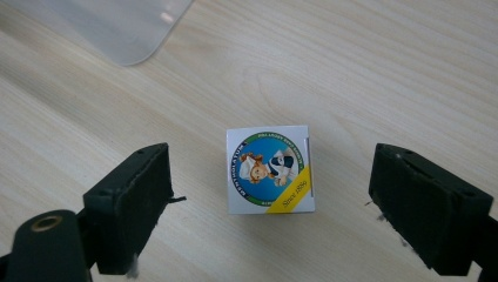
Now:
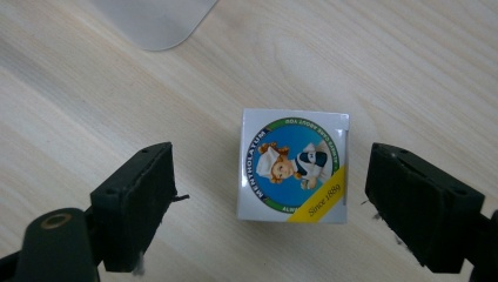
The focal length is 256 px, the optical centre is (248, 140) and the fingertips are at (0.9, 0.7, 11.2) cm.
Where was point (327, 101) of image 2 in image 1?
[306, 120]
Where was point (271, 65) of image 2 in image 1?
[258, 97]
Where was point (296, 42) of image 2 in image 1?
[276, 77]
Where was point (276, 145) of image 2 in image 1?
[252, 154]
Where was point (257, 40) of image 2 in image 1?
[245, 80]
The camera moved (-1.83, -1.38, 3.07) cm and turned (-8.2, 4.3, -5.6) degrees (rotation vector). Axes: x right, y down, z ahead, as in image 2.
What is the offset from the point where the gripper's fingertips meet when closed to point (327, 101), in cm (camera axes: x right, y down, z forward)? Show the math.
Match in image 1: (306, 120)
Lens distortion: small
Without the rotation = (306, 120) rotated by (8.2, -4.3, 5.6) degrees = (291, 88)
Disparity in x = 291 - 327 = -36 px
Pixels from centre = 291 - 248 = 43 px
Depth = (focal length · move right - pixels from centre · move ahead) / disparity = (256 · (-1.83) - 43 · 3.07) / (-36) = (-468.48 - 132.01) / (-36) = -600.49 / (-36) = 16.7 cm
Right of the camera = (x - centre x) · depth / focal length = (327 - 248) · 16.7 / 256 = 5.2 cm
Down from the camera = (y - centre y) · depth / focal length = (101 - 140) · 16.7 / 256 = -2.5 cm
Offset = (right, down, depth) - fingertips = (5.2, -2.5, 16.7) - (0.9, 0.7, 11.2) = (4.3, -3.2, 5.5) cm
Between the fingers? no
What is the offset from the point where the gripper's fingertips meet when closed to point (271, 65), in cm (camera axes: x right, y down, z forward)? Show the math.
Match in image 1: (258, 97)
Lens distortion: small
Without the rotation = (258, 97) rotated by (8.2, -4.3, 5.6) degrees = (245, 59)
Disparity in x = 245 - 271 = -26 px
Pixels from centre = 245 - 248 = -3 px
Depth = (focal length · move right - pixels from centre · move ahead) / disparity = (256 · (-1.83) - (-3) · 3.07) / (-26) = (-468.48 - (-9.21)) / (-26) = -459.27 / (-26) = 17.7 cm
Right of the camera = (x - centre x) · depth / focal length = (271 - 248) · 17.7 / 256 = 1.6 cm
Down from the camera = (y - centre y) · depth / focal length = (65 - 140) · 17.7 / 256 = -5.2 cm
Offset = (right, down, depth) - fingertips = (1.6, -5.2, 17.7) - (0.9, 0.7, 11.2) = (0.7, -5.9, 6.5) cm
Between the fingers? no
